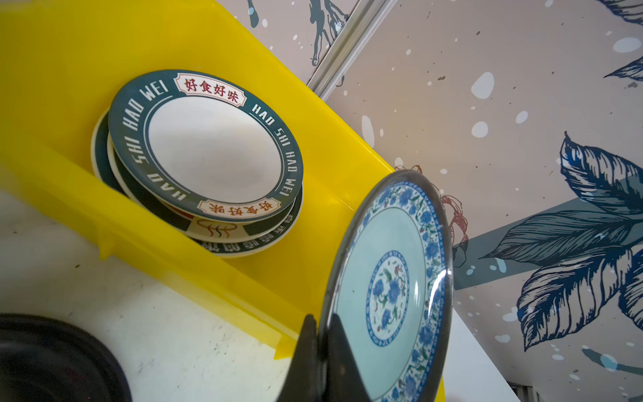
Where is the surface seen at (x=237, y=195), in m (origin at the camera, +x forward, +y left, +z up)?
(0.225, 0.081, 0.001)

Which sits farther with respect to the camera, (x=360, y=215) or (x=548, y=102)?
(x=548, y=102)

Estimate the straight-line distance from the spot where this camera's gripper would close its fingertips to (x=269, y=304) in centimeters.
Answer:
4.5

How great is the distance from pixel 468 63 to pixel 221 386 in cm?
48.5

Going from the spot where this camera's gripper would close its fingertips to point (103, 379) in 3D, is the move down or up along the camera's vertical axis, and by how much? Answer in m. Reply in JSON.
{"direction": "down", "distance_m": 0.044}

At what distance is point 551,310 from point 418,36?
492mm

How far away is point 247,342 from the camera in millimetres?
197

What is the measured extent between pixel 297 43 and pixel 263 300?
1.318ft

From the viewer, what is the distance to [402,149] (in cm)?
45.1

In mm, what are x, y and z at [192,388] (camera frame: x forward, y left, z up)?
(162, 92, -129)

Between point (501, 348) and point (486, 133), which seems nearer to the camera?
point (486, 133)

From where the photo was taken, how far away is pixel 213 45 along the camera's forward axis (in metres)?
0.26

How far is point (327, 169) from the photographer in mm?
333

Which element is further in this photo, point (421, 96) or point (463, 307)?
point (463, 307)

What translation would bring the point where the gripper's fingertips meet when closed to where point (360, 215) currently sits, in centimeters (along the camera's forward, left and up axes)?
(0.3, -1.8, 4.3)

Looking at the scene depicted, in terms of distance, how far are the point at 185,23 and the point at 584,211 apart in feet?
1.82

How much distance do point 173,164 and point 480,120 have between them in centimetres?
42.9

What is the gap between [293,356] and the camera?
2.80 inches

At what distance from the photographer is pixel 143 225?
109mm

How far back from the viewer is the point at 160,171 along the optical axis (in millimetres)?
185

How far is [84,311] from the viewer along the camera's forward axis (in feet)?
0.49

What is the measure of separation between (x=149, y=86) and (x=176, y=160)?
0.245 feet

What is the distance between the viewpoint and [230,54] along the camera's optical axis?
0.27 metres

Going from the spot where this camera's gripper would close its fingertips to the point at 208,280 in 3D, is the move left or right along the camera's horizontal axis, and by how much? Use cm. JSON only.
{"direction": "left", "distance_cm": 5.7}

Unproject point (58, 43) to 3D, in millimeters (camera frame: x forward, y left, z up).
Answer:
(141, 164, 89)

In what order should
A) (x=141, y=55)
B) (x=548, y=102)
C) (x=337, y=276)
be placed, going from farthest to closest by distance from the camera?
(x=548, y=102), (x=141, y=55), (x=337, y=276)

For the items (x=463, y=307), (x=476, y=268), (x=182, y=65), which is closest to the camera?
(x=182, y=65)
